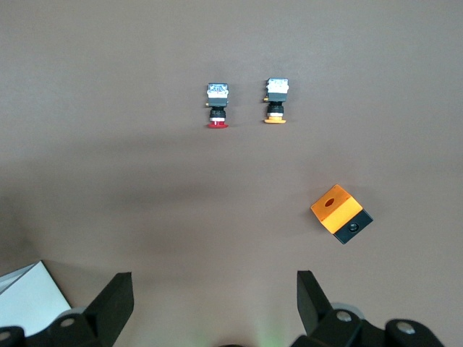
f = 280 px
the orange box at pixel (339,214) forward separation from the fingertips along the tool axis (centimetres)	32.8
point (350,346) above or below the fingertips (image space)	below
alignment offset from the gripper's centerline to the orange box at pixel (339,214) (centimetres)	20.3 right, 4.9 down
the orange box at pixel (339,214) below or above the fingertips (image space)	above
